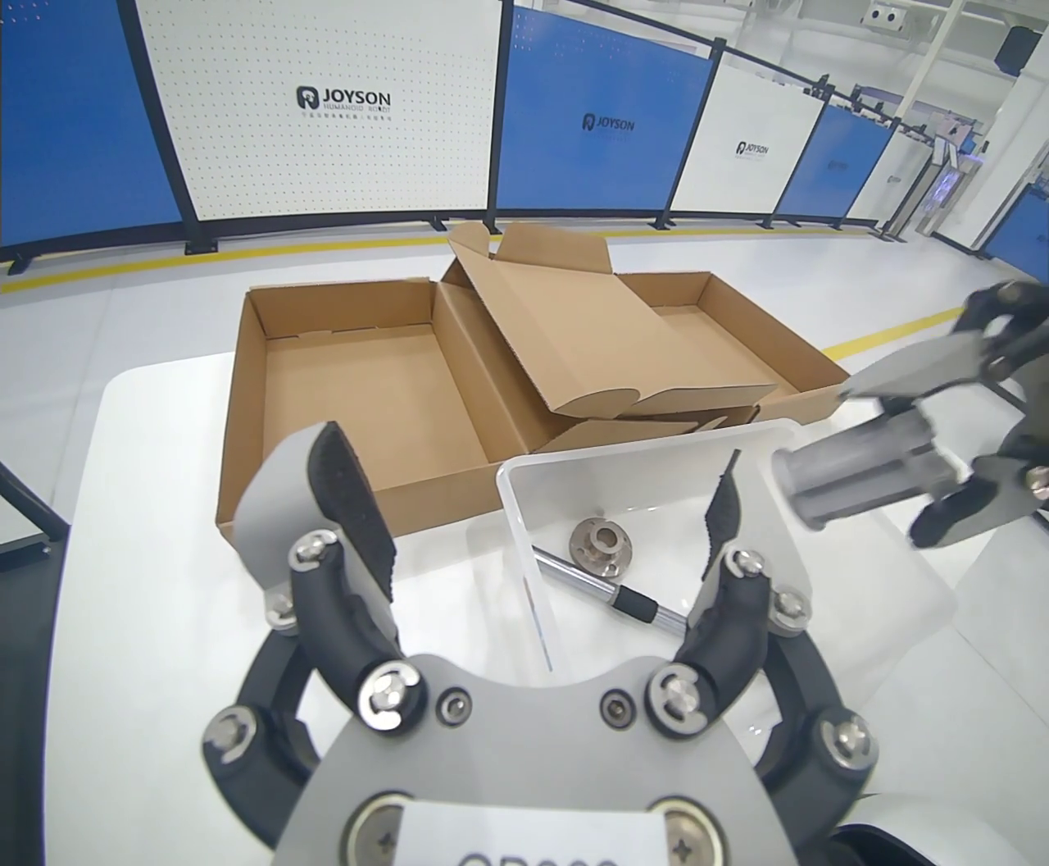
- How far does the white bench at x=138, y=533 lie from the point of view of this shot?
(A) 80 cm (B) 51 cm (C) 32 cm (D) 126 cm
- C
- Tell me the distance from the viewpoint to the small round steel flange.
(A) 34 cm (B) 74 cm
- A
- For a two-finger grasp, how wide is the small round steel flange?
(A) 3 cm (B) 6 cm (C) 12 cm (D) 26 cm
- B
